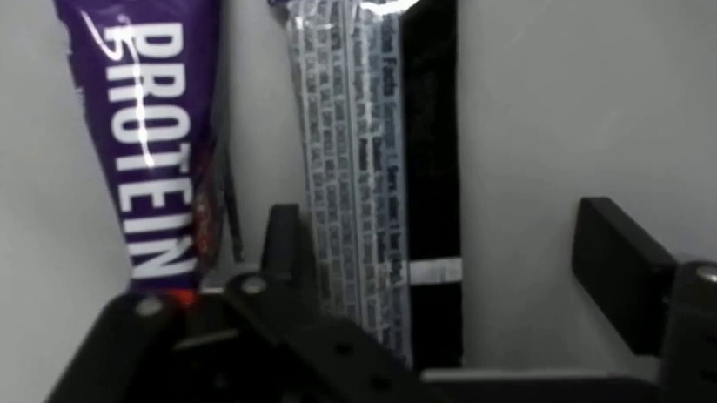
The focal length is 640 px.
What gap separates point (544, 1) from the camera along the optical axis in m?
0.155

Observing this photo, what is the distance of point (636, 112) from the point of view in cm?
16.4

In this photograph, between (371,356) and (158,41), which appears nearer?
(371,356)

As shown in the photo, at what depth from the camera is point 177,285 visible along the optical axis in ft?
0.496

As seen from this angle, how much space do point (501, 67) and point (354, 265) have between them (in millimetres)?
62

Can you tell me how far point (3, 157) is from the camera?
166 mm

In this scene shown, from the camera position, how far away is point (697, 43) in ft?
0.521

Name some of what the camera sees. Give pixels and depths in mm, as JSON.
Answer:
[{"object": "purple PROTEIN bar", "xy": [143, 93], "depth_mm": 140}, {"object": "round grey plate", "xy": [716, 75], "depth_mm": 161}]

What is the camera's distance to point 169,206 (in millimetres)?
146

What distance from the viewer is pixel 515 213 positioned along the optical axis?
172 millimetres

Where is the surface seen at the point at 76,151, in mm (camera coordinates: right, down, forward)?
(-76, -13, 166)

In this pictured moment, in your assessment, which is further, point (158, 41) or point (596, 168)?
point (596, 168)

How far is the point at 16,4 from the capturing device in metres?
0.155

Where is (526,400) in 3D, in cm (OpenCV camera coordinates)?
(2.4, 2.9, 9.6)

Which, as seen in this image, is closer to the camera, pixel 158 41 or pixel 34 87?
pixel 158 41

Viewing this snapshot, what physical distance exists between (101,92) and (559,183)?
0.115m

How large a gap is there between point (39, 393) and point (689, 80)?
0.648 ft

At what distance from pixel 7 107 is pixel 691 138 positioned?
17.6cm
